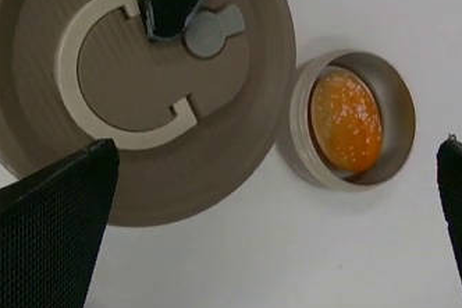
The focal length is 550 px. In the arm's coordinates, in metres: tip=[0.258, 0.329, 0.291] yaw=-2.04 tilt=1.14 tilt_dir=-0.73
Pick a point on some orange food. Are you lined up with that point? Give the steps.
Orange food: at (344, 110)
Spot straight below the gripper: (192, 157)
Error right in the picture ≈ 0.181 m
Error up in the picture ≈ 0.048 m
Picture right, in the arm's axes = (cos(yaw), sin(yaw)) = (cos(-2.04), sin(-2.04)) = (-0.452, -0.892)
Picture up, in the arm's axes = (-sin(yaw), cos(yaw)) = (0.892, -0.452)
Move = error right × picture right + error up × picture up = 0.181 × (-0.452, -0.892) + 0.048 × (0.892, -0.452) = (-0.039, -0.183) m
Target = tip + move = (0.258, 0.329) + (-0.039, -0.183) = (0.219, 0.146) m
Distance to move = √((-0.039)² + (-0.183)²) = 0.187 m
Lined up (within 0.02 m)? 0.187 ≥ 0.02, so no
